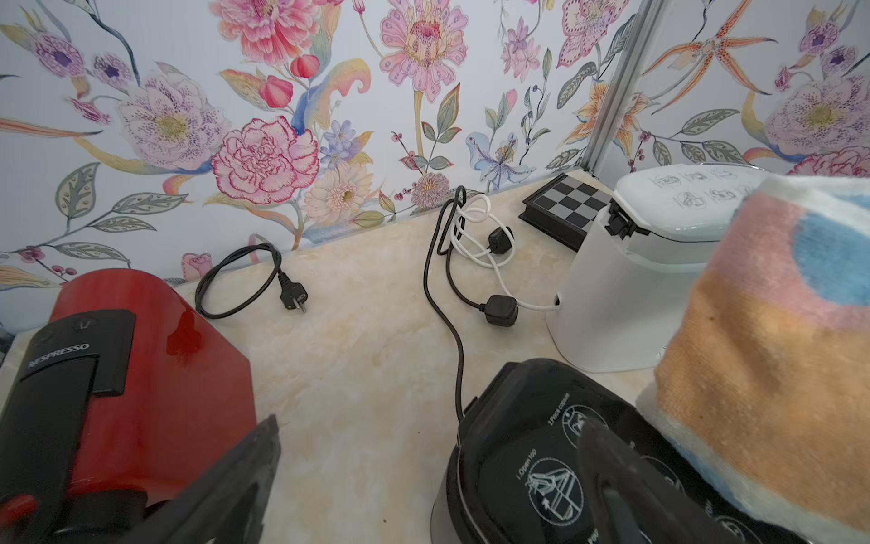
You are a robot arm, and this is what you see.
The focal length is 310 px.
### Moving the red coffee machine at 155,368 the least distance sideways to touch a side border, which border, left or right, would it touch?
Left

### Suppose a fan blew on the white machine at 660,264 from the side that faces the centre of the picture. Which way would it get pushed, right or left?
Right

### For the slowest grab of the white machine at 660,264, should the gripper parked at the left or right edge of the picture be used?
Left

